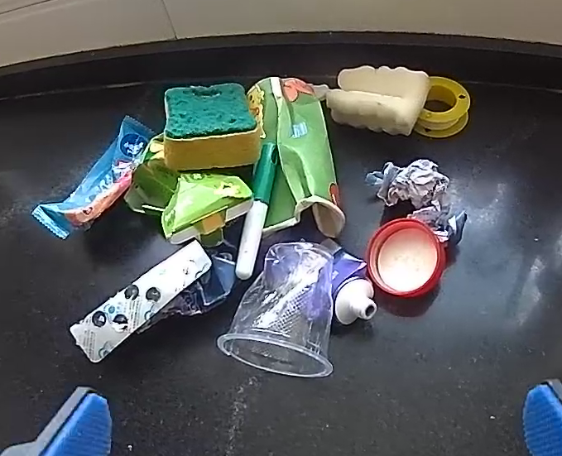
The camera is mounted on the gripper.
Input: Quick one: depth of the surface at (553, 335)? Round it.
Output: Around 0.29 m.
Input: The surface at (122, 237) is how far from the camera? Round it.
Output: About 0.40 m from the camera.
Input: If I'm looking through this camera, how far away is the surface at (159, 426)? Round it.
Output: Its depth is about 0.31 m.
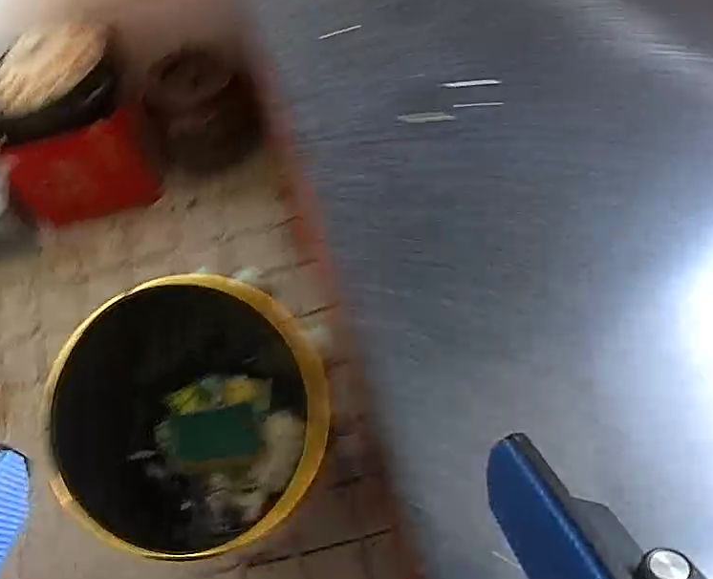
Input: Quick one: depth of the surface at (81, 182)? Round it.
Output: Around 0.98 m.
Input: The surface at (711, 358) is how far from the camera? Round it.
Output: About 0.20 m from the camera.
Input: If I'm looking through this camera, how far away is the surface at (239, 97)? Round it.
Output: Its depth is about 1.02 m.
